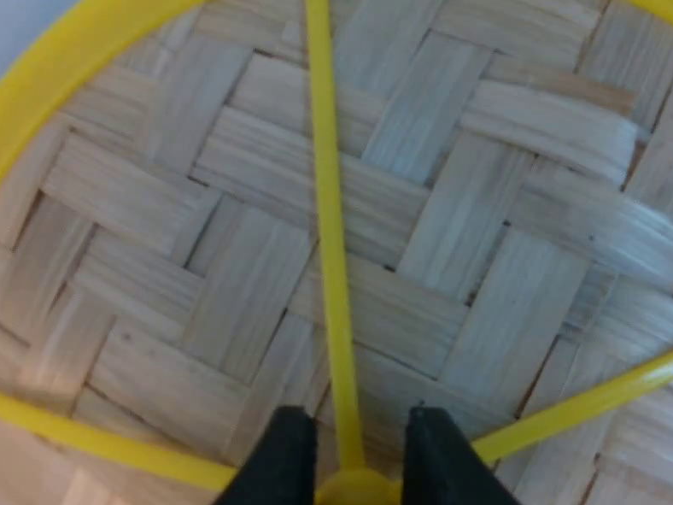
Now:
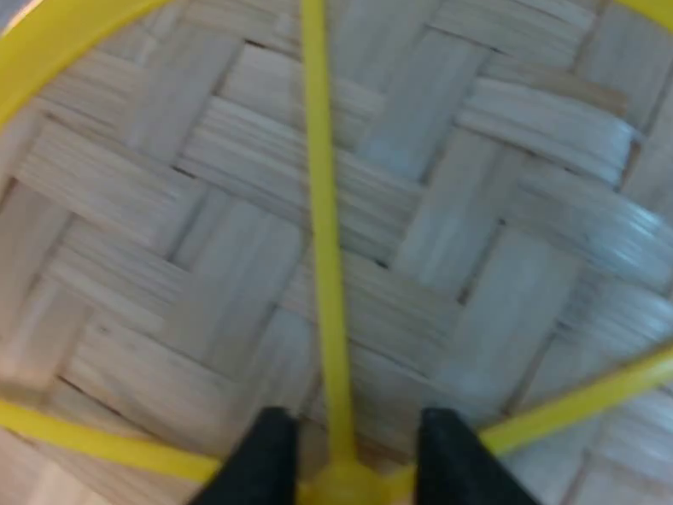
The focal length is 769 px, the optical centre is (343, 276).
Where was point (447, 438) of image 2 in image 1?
on the gripper
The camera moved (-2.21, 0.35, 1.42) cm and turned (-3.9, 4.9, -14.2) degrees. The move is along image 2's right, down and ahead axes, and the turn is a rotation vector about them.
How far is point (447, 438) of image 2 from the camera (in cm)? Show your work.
In image 1: it moves with the camera, so can't triangulate
Estimated depth ≈ 10.3 cm
